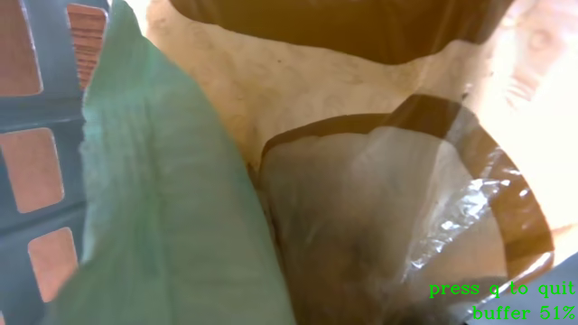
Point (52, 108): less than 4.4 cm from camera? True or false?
False
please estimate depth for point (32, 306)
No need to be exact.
10 cm
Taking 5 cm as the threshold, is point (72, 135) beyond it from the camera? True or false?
True
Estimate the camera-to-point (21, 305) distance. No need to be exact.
10 cm
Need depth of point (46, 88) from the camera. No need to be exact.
9 cm
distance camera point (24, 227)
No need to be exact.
9 cm
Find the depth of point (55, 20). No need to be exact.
9 cm
